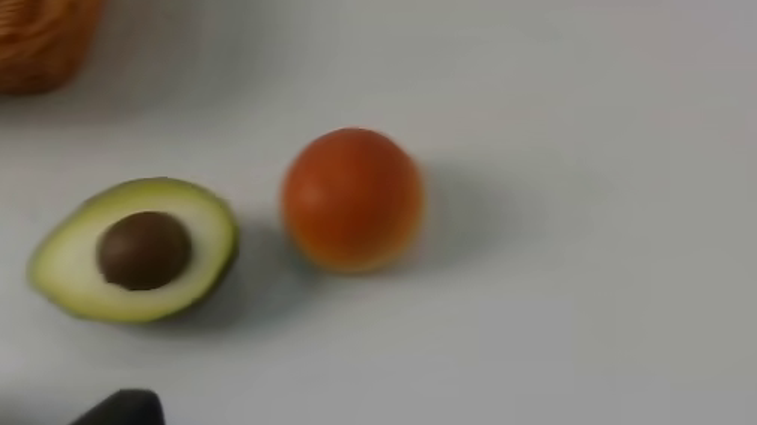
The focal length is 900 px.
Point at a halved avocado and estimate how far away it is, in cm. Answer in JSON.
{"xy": [135, 250], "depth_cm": 38.2}
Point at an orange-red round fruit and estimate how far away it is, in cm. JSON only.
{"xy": [352, 199], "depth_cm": 38.9}
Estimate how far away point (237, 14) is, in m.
0.507
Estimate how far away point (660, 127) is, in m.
0.473
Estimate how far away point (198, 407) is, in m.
0.392
